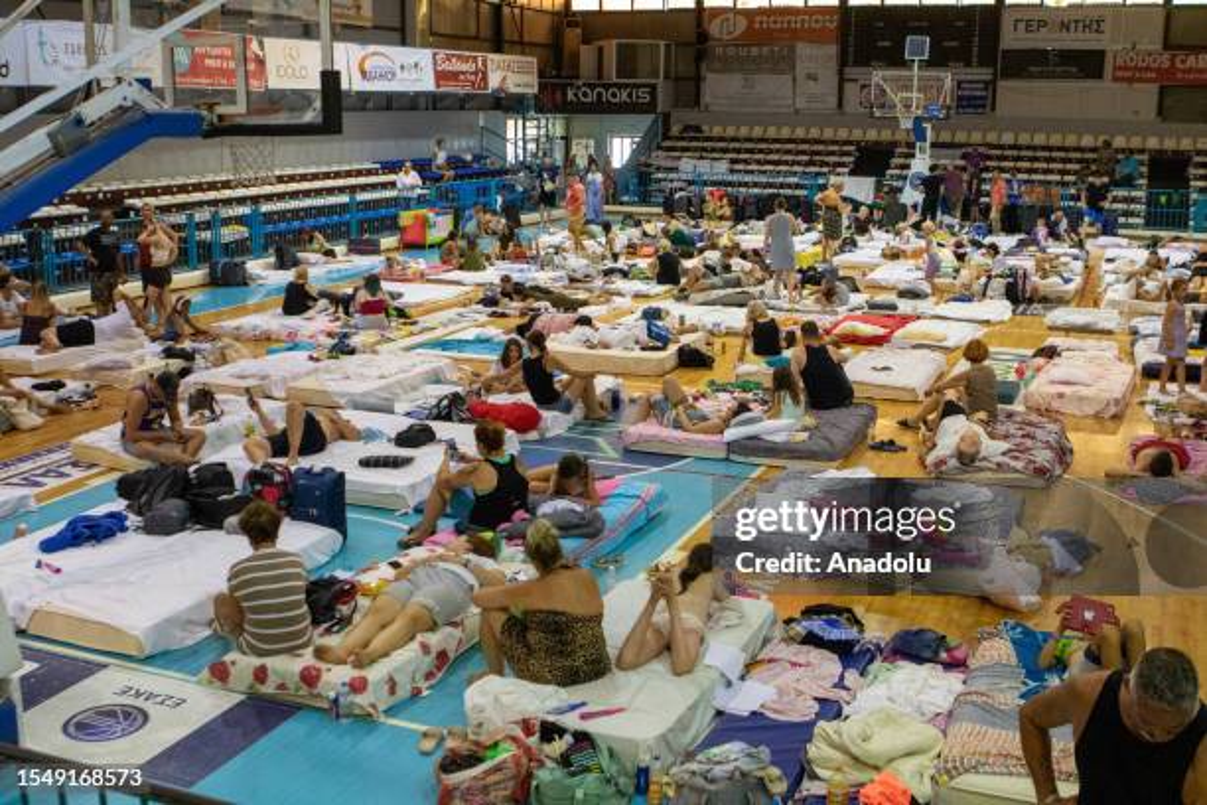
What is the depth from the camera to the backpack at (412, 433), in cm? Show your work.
Edges: (393, 442), (435, 432)
Physical span across the view ≈ 38.5 cm
Span in pixels = √((435 - 393)² + (442 - 432)²) = 43 px
Focal length ≈ 1310 px
Depth = focal length · physical span / span in pixels = 1310 · 38.5 / 43 = 1172.9 cm
